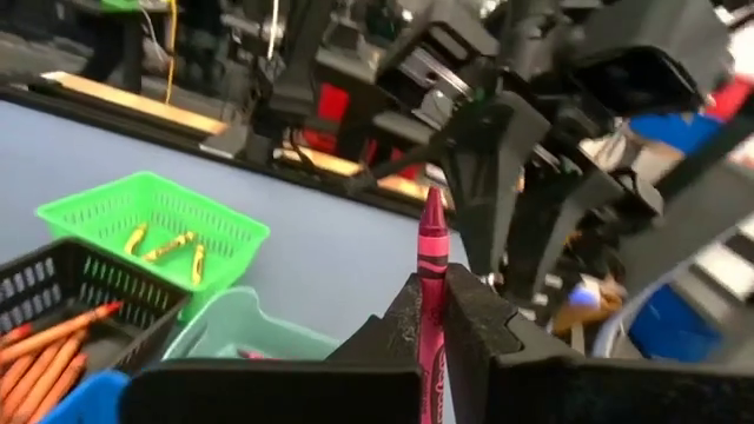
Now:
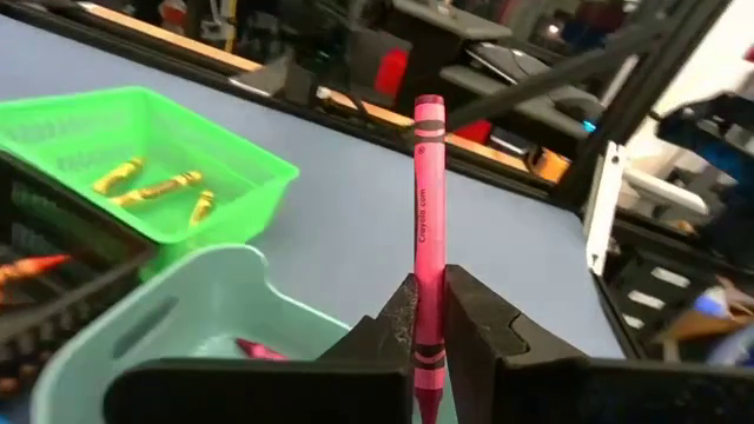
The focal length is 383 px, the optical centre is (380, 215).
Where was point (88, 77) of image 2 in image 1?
[84, 153]
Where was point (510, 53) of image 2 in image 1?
[431, 97]
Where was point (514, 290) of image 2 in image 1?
hidden
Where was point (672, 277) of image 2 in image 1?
[553, 280]
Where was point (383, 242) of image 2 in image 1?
[331, 273]
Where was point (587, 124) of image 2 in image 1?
hidden
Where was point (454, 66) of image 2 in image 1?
[385, 113]
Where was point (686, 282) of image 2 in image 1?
[561, 282]
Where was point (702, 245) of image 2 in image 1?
[572, 254]
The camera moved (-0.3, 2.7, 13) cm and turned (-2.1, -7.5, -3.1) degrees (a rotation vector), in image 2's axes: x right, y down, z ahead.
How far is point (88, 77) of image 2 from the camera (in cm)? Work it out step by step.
Match in image 1: (84, 153)
Lens distortion: small
Without the rotation = (84, 153) rotated by (2.1, 7.5, 3.1) degrees = (159, 131)
Shift in x = 159 − 88 = 71 px
Pixels from centre = 159 − 380 = -221 px
Depth = (focal length × move right − pixels from centre × move ahead) ÷ shift = (383 × (-0.3) − (-221) × 13) ÷ 71 = (-114.9 − (-2873)) ÷ 71 = 2758.1 ÷ 71 = 38.8 cm
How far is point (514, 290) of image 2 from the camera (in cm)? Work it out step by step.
Match in image 1: hidden, so can't triangulate
Depth by eye ≈ 32.8 cm
